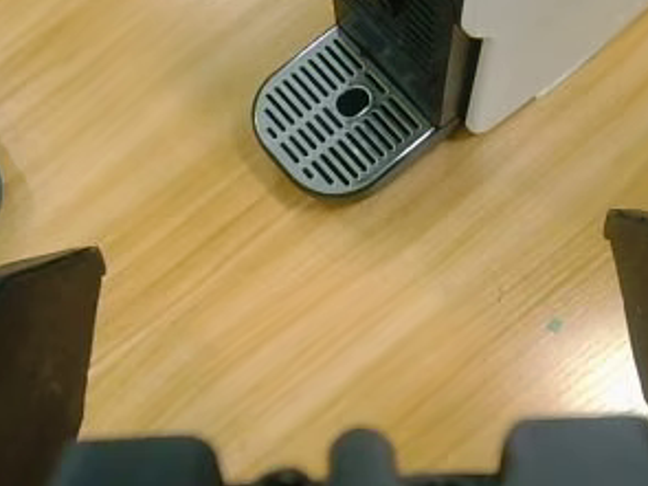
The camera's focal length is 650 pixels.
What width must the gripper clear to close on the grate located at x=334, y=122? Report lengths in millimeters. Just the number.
74

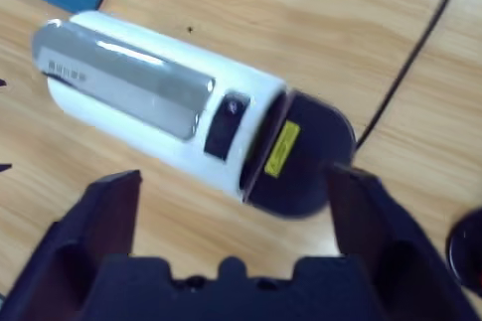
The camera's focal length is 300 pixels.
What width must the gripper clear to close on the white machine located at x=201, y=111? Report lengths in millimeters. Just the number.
94

